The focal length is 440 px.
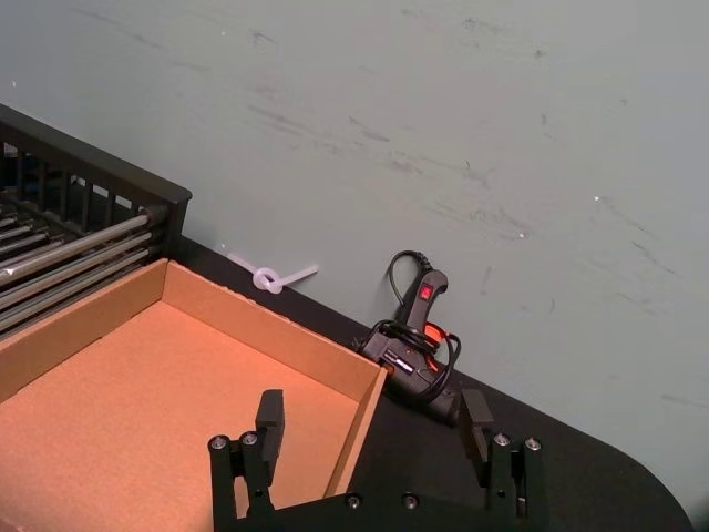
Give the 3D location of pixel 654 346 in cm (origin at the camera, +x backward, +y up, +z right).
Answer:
(-36.5, -6.2, 25.1)

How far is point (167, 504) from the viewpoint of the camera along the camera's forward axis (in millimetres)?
228

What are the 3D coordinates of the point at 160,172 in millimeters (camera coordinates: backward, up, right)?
(-451, 104, -205)

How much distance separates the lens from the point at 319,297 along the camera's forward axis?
44.5 cm

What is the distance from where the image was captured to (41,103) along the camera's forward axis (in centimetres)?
46.8

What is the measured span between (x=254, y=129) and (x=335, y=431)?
274 mm

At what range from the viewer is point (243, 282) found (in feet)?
1.422

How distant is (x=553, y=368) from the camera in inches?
15.66

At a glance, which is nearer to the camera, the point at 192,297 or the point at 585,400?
the point at 192,297

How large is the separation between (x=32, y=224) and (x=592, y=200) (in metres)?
0.467

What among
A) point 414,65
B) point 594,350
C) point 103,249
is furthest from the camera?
point 594,350

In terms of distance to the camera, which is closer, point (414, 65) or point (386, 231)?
point (414, 65)

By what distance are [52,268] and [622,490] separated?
0.461 meters

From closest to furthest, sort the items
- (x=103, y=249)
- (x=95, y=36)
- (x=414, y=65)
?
1. (x=103, y=249)
2. (x=414, y=65)
3. (x=95, y=36)

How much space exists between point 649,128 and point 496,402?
258 millimetres

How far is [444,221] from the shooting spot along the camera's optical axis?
1.243 feet

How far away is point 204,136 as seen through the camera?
420 millimetres

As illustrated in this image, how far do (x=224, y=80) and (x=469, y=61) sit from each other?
0.709 ft

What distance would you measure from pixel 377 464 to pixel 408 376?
7.6cm

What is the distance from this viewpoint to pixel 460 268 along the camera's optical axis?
390 millimetres

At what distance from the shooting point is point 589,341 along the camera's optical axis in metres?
0.380

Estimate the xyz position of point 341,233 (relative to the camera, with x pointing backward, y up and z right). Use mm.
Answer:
(-411, 37, -15)
